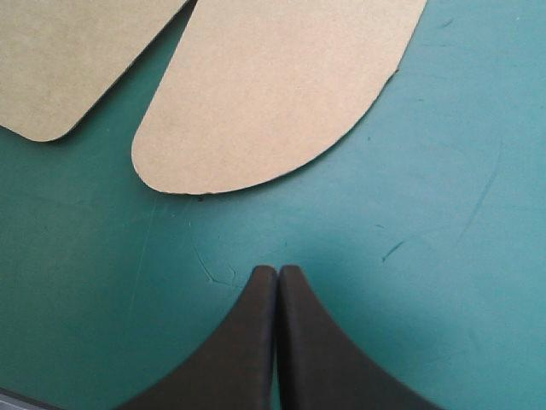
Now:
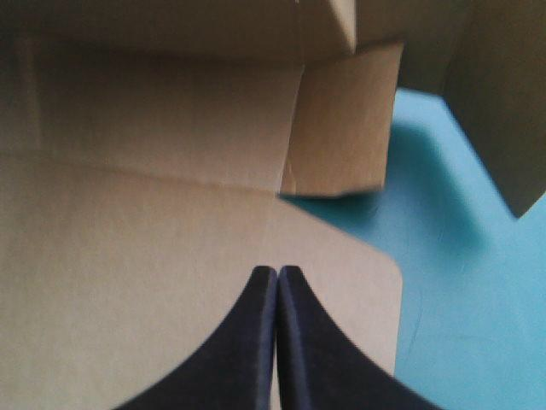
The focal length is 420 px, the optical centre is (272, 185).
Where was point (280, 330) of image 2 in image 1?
on the gripper
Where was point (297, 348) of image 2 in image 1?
on the gripper
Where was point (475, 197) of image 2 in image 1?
out of view
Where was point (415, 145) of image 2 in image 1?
out of view
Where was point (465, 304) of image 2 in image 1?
out of view
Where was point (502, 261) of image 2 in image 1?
out of view
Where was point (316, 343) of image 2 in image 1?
on the gripper
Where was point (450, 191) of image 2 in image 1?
out of view
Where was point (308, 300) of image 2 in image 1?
on the gripper
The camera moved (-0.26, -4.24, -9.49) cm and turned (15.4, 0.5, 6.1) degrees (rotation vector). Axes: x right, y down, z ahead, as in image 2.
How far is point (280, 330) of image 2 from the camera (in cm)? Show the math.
In image 1: it moves with the camera, so can't triangulate
Depth: about 9.7 cm
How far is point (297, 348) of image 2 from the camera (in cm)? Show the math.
In image 1: it moves with the camera, so can't triangulate
Depth: about 7.8 cm
